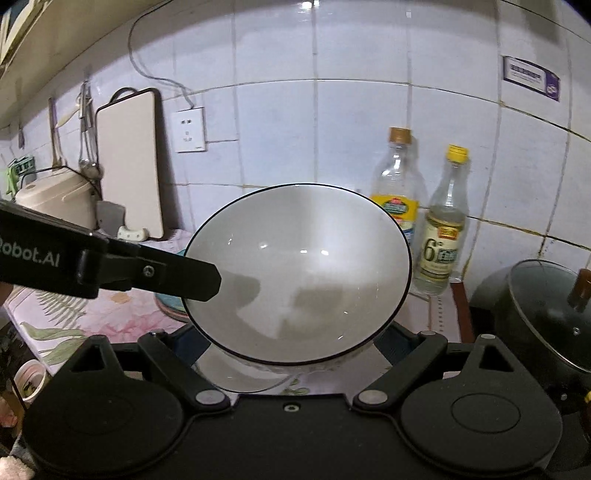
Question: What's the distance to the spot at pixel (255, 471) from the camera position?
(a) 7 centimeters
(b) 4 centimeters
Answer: (b)

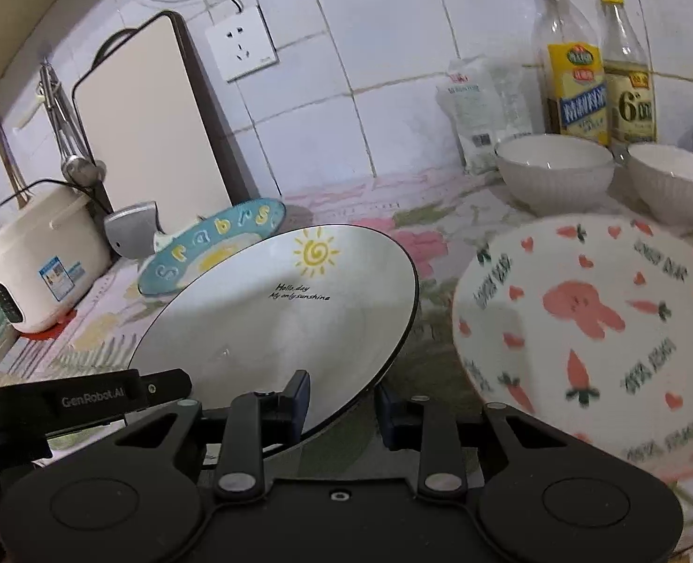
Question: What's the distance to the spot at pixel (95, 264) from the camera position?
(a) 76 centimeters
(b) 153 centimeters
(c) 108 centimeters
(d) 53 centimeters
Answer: (d)

